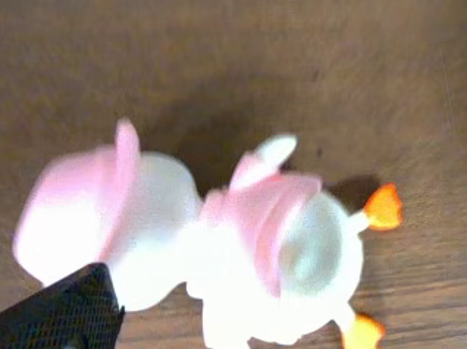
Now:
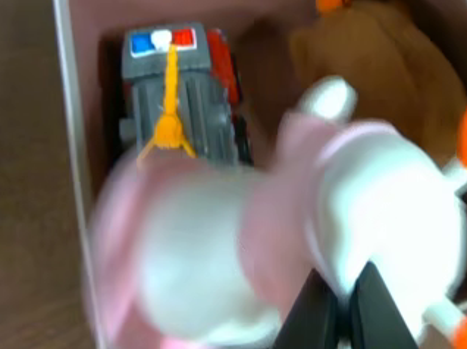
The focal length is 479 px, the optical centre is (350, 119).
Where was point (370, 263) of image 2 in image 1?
moved
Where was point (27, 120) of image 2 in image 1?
out of view
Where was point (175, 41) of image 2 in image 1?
out of view
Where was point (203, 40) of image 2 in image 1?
out of view
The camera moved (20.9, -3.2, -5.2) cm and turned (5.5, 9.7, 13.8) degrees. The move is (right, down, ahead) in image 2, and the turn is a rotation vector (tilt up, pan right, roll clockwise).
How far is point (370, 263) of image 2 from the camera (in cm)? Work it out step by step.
In image 1: it moved, so can't triangulate
Depth ≈ 8.9 cm
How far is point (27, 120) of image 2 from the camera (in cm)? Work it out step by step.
In image 1: out of view, so can't triangulate
Depth ≈ 27.9 cm
